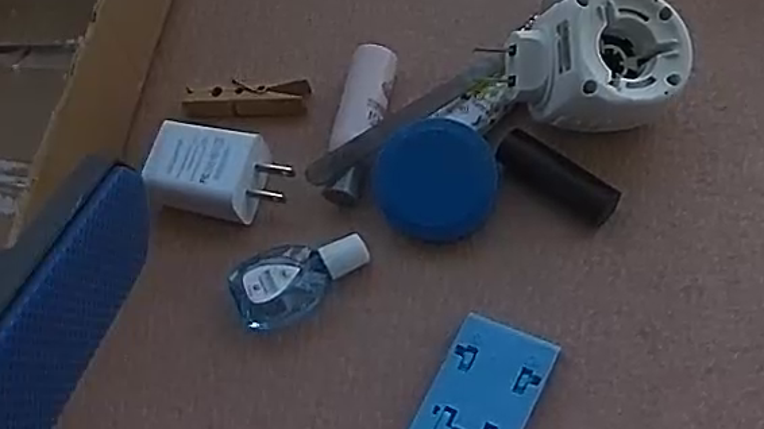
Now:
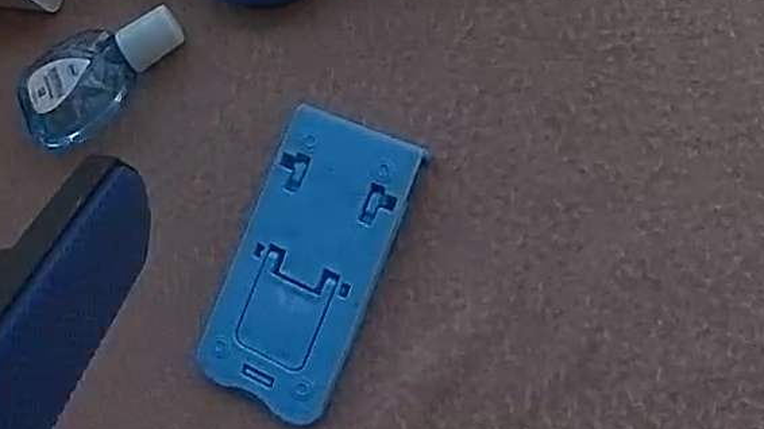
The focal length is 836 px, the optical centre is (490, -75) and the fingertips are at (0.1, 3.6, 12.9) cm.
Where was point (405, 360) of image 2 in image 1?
out of view
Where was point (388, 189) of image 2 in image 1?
[534, 372]
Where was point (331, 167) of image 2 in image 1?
[493, 356]
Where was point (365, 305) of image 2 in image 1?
out of view
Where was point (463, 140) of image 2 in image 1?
[582, 344]
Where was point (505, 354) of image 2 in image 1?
out of view
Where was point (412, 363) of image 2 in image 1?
out of view
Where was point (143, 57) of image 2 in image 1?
[339, 270]
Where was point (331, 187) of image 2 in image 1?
[493, 369]
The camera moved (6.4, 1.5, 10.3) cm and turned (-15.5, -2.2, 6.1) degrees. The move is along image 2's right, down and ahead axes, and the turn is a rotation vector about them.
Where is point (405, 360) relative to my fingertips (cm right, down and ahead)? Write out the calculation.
Match in image 1: out of view, so can't triangulate
Estimated depth ≈ 17.8 cm
Right of the camera ≈ -2.0 cm
Down from the camera ≈ 10.3 cm
Offset = (right, down, depth) − fingertips = (-2.0, 10.3, 17.8) − (0.1, 3.6, 12.9) = (-2.1, 6.7, 4.9) cm
Is that point where the fingertips would close? no
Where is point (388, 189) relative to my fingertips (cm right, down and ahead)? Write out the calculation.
Match in image 1: (534, 372)
Lens distortion: too large to triangulate
Estimated depth ≈ 19.4 cm
Right of the camera ≈ -2.5 cm
Down from the camera ≈ 6.4 cm
Offset = (right, down, depth) − fingertips = (-2.5, 6.4, 19.4) − (0.1, 3.6, 12.9) = (-2.6, 2.8, 6.5) cm
Is that point where the fingertips would close? no
